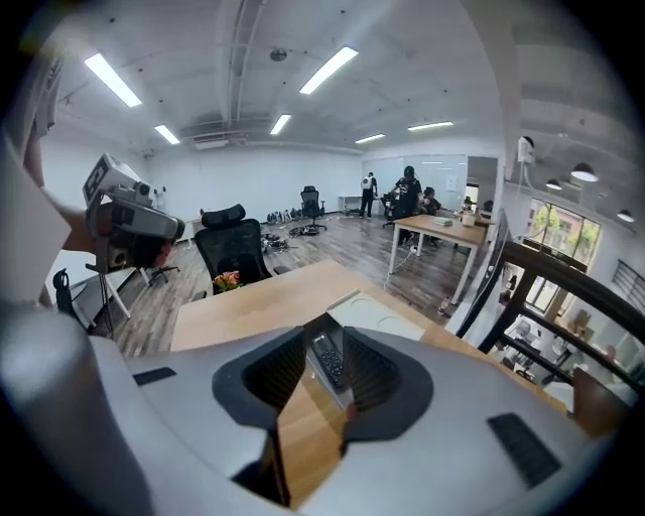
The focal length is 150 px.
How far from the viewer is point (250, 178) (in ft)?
14.239

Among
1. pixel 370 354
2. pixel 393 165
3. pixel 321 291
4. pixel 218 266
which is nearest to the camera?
pixel 370 354

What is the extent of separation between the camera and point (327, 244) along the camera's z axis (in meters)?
3.201

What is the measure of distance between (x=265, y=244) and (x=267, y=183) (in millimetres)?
2801

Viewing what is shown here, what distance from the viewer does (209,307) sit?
0.513 metres

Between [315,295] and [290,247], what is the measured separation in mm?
2632

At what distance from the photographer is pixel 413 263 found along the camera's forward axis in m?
2.272

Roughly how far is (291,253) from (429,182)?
14.673 ft

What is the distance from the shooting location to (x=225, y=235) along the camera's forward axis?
105.8cm

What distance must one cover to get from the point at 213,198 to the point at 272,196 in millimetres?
1926

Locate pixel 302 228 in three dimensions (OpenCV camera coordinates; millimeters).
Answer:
(-572, -722, 4047)

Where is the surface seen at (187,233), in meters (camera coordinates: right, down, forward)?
(-4.072, -0.647, 3.630)

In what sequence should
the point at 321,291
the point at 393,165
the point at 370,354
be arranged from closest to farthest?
the point at 370,354, the point at 321,291, the point at 393,165

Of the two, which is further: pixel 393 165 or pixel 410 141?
pixel 393 165

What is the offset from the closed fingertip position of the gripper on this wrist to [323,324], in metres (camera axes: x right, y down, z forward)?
(0.004, 0.152, 0.320)

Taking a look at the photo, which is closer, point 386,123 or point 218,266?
point 218,266

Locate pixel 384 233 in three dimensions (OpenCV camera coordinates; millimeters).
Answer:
(1565, -559, 3754)

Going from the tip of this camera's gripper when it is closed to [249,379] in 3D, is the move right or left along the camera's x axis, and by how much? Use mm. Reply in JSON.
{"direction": "left", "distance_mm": 28}

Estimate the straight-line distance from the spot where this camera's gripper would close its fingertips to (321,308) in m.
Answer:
0.445

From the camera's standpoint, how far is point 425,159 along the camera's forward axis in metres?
3.670

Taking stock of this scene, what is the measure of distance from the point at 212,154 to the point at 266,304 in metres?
5.489

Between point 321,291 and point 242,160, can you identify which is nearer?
point 321,291

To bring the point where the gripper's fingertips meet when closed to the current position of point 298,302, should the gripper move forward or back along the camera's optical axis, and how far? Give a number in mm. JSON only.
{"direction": "forward", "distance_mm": 453}

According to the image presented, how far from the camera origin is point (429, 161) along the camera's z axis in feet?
11.790

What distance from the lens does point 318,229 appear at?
4300mm

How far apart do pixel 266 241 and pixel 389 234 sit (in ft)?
9.648

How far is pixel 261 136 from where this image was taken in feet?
12.704
